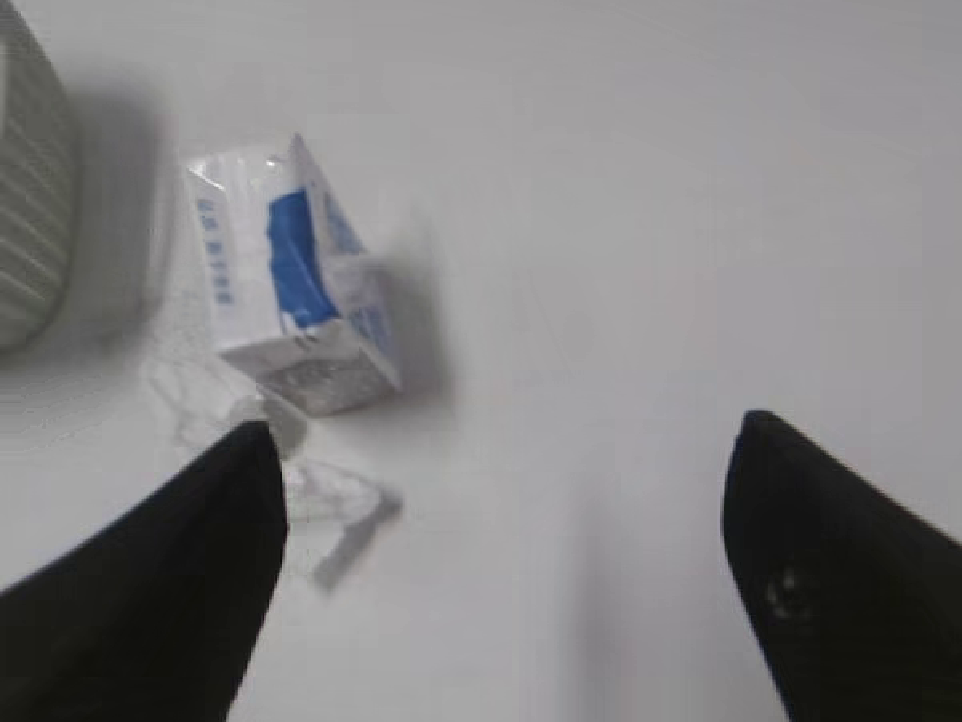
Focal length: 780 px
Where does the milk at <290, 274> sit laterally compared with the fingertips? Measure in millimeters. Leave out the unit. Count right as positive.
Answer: -59
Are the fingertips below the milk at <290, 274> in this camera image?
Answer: yes
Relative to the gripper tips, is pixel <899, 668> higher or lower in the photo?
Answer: lower
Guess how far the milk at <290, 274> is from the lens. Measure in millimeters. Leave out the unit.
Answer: 221
